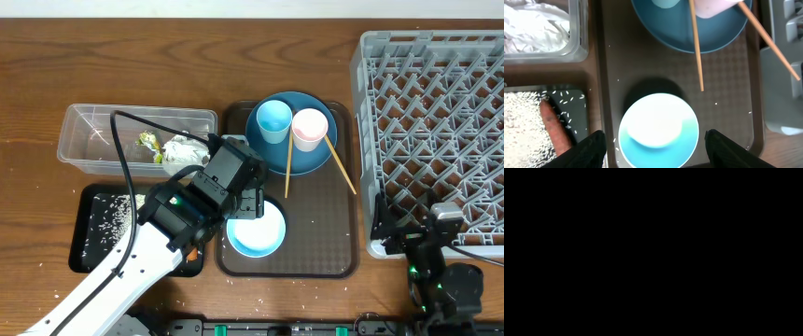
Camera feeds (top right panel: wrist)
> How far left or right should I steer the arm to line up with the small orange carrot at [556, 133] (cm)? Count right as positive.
-14.3
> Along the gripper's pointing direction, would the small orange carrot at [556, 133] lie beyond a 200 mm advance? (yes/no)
No
